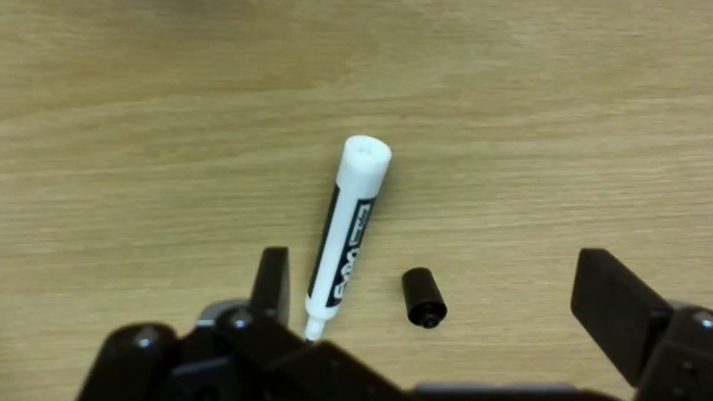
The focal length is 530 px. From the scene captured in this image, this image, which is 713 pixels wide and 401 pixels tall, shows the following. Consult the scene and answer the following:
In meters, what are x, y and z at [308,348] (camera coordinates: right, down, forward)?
(-0.009, 0.027, 0.097)

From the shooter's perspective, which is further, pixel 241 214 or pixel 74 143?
pixel 241 214

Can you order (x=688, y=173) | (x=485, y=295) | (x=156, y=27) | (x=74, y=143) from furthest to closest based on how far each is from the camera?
(x=485, y=295)
(x=688, y=173)
(x=74, y=143)
(x=156, y=27)

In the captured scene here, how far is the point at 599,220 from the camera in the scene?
0.849 ft

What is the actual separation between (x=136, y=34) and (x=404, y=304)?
17.8cm

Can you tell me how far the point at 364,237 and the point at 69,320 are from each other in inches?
5.84

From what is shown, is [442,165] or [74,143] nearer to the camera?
[74,143]

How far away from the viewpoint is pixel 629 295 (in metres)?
0.133

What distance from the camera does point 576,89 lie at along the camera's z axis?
0.214m

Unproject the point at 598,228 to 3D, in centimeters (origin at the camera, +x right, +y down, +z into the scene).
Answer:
(11.6, 1.4, 26.2)

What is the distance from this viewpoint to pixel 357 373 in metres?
0.090

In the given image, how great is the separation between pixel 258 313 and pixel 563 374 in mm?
277

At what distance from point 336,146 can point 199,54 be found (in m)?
0.063

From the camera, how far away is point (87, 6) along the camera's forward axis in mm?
169

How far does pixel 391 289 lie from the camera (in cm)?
26.8

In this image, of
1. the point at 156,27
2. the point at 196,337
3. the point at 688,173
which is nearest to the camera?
the point at 196,337

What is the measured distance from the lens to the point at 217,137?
20.4cm

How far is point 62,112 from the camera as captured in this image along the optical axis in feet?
0.618

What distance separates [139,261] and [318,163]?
95 millimetres

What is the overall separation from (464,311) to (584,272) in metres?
0.136

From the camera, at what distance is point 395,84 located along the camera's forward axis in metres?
0.201

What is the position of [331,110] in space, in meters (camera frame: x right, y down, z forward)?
(-0.010, -0.035, 0.204)

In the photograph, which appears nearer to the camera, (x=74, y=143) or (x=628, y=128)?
(x=74, y=143)
